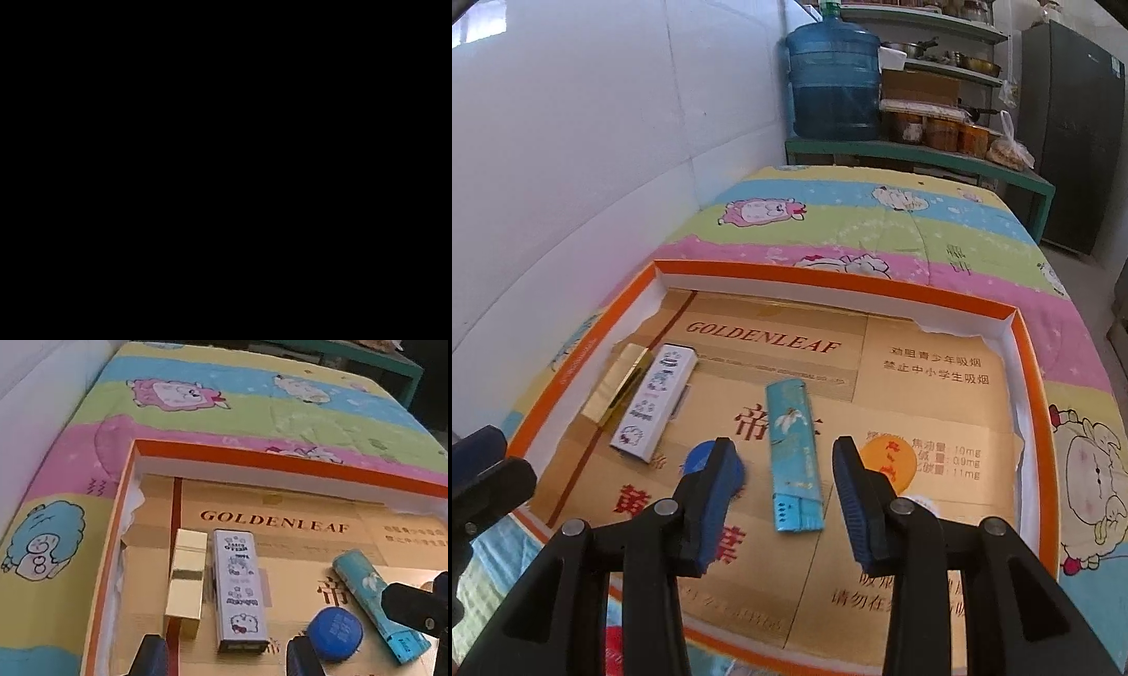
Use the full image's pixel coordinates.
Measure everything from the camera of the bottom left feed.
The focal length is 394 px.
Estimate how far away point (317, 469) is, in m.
0.311
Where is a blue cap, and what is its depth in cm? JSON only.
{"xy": [335, 633], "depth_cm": 20.2}
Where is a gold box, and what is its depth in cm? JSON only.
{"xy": [187, 583], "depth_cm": 20.2}
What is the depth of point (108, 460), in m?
0.311
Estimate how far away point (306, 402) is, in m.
0.517
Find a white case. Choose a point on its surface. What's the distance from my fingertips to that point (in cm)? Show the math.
Where the fingertips would meet: pixel (229, 646), depth ≈ 13.1 cm
White case: pixel (238, 591), depth ≈ 21.2 cm
Ahead = object depth − fingertip depth = 21.2 − 13.1 = 8.1 cm
Right of the fingertips ≈ 0.5 cm
Down from the fingertips ≈ -0.9 cm
Total distance = √(ahead² + right² + down²) = √(8.1² + 0.5² + (-0.9)²) = 8.2 cm
